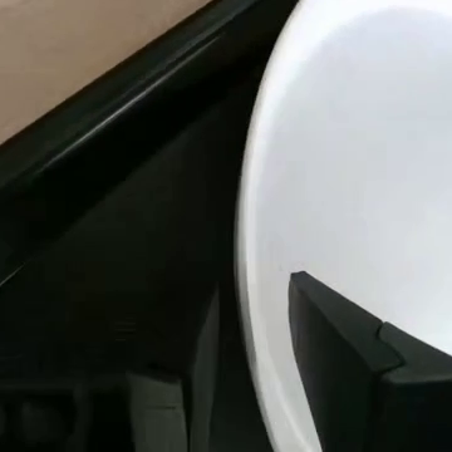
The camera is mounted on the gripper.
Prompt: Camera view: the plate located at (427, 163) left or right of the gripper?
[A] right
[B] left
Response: A

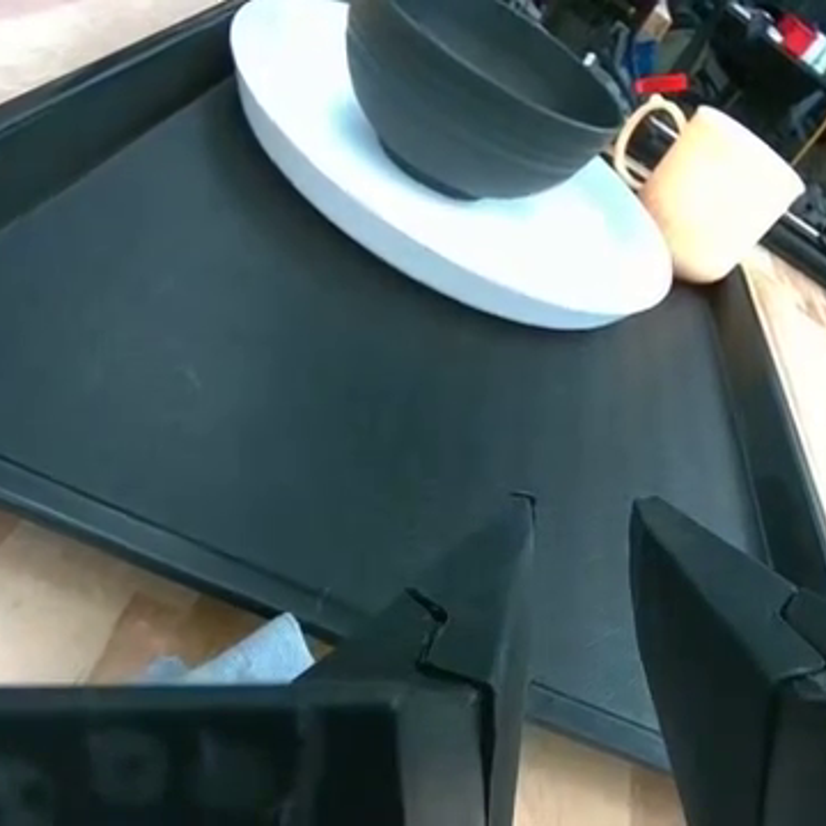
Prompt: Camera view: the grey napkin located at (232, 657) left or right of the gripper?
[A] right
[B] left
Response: B

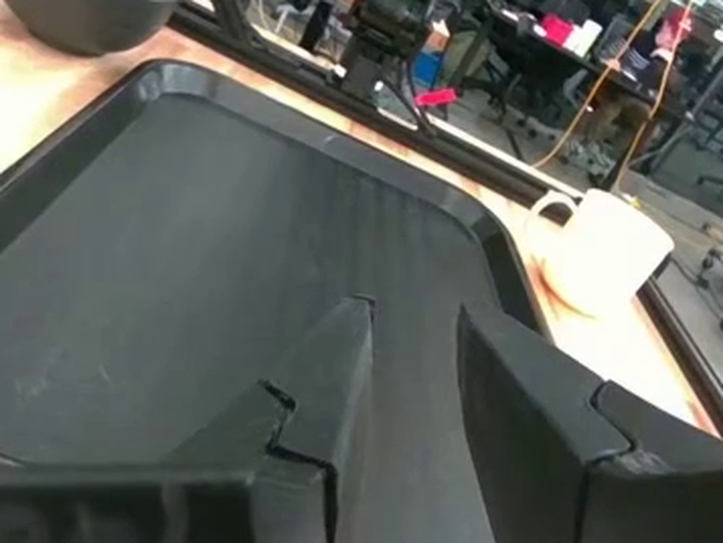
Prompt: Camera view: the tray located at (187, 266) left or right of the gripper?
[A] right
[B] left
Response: B

